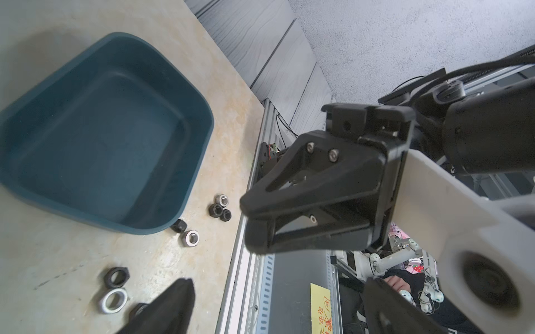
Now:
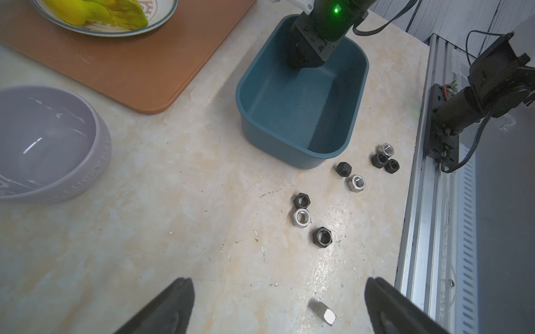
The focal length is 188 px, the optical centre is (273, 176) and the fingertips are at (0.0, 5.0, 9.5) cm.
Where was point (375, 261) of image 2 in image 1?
[200, 314]
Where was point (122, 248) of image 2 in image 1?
out of view
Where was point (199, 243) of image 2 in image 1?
out of view
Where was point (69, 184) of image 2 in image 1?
out of view
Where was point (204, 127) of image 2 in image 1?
out of view
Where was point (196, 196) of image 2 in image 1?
out of view
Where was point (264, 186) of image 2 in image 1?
[46, 269]
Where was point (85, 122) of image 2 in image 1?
out of view
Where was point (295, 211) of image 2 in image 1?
[104, 294]
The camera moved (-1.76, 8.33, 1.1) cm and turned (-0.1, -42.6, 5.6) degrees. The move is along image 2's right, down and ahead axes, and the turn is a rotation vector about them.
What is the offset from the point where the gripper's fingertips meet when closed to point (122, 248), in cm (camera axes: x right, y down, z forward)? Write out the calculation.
In image 1: out of view, so can't triangulate
Depth by eye ≈ 20.8 cm
Right of the camera ≈ -16.8 cm
Down from the camera ≈ 7.4 cm
Offset = (right, down, depth) - fingertips = (-16.8, 7.4, 20.8) - (0.0, 5.0, 9.5) = (-16.8, 2.4, 11.3) cm
Would the fingertips close on that exact spot? no
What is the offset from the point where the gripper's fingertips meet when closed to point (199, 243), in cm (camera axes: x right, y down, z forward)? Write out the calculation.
In image 1: out of view, so can't triangulate
Depth by eye ≈ 22.6 cm
Right of the camera ≈ -8.9 cm
Down from the camera ≈ 7.5 cm
Offset = (right, down, depth) - fingertips = (-8.9, 7.5, 22.6) - (0.0, 5.0, 9.5) = (-8.9, 2.5, 13.1) cm
Would the fingertips close on that exact spot? no
